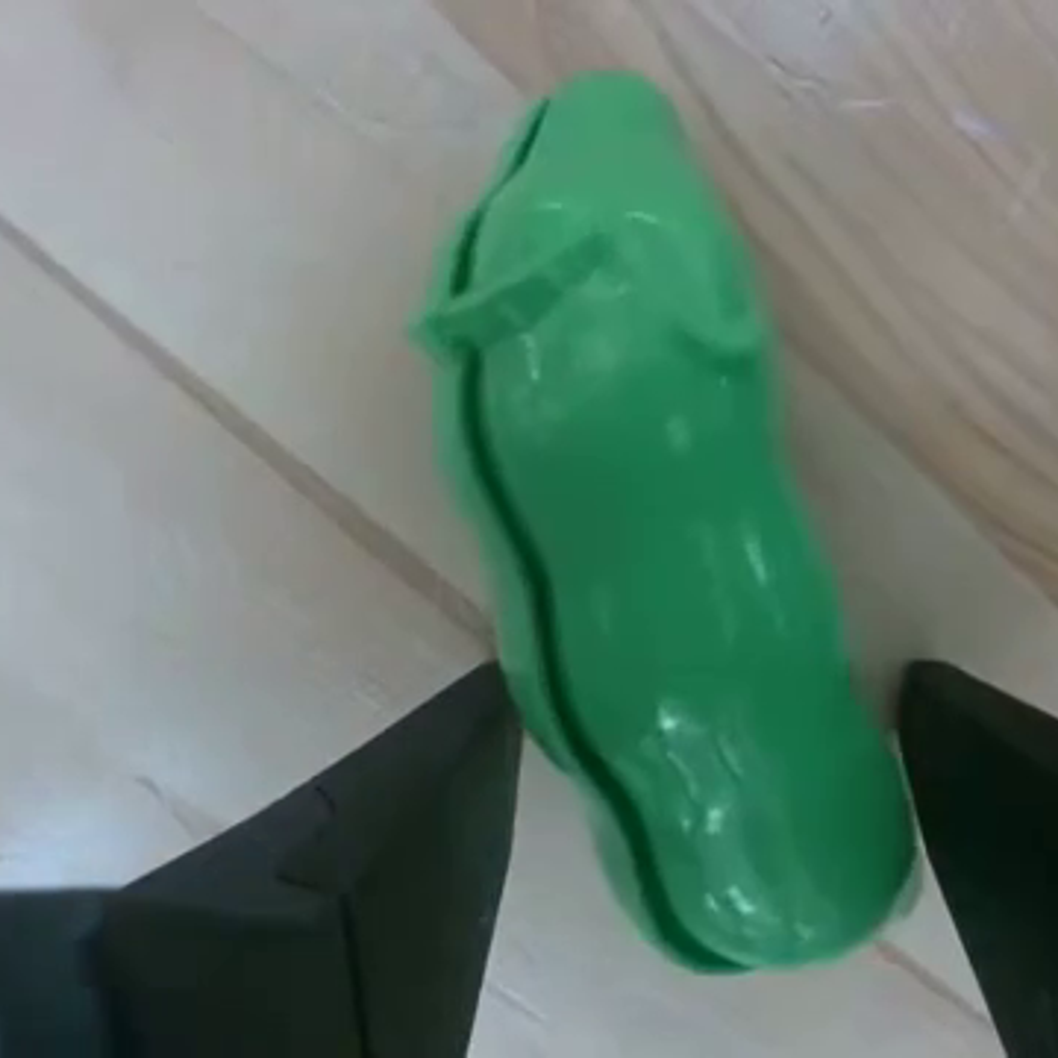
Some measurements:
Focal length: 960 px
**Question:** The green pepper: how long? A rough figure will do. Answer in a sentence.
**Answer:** I'd say 9 cm.

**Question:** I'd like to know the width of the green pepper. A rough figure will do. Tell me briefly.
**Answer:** About 3 cm across.

